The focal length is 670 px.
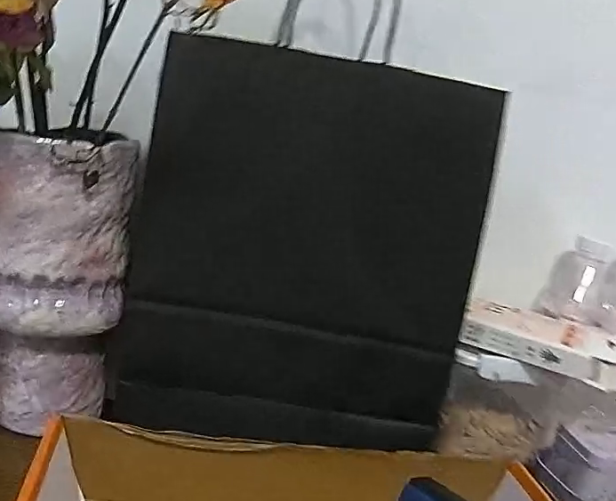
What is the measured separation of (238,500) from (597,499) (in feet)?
1.060

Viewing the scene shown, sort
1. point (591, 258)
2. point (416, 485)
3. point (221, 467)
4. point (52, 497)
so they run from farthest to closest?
point (591, 258) > point (221, 467) > point (52, 497) > point (416, 485)

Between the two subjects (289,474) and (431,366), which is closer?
(289,474)

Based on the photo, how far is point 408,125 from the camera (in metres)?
0.465

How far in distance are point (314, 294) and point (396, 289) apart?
6.1cm

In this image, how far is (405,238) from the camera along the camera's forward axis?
0.479 metres

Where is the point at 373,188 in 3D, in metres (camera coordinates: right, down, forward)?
(0.048, -0.045, 0.474)

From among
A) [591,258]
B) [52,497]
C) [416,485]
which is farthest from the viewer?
[591,258]

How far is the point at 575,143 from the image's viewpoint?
59.7cm

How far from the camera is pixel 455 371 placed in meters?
0.514

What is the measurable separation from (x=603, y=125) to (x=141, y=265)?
17.72 inches

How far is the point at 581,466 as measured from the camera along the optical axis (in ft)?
1.717

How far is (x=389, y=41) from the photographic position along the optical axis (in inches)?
22.08

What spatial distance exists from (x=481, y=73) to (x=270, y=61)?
219 mm

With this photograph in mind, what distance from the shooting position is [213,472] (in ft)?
1.369

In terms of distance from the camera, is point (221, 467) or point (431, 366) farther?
point (431, 366)

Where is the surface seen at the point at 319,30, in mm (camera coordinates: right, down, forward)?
(15, -190, 554)

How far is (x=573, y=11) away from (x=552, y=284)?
0.262 metres

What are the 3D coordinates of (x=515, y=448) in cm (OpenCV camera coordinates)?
(18.5, 16.4, 53.9)

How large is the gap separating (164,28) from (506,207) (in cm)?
34.4

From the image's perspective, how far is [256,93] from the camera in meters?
0.460

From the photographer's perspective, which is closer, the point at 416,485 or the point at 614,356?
the point at 416,485

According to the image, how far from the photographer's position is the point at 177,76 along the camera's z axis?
452mm
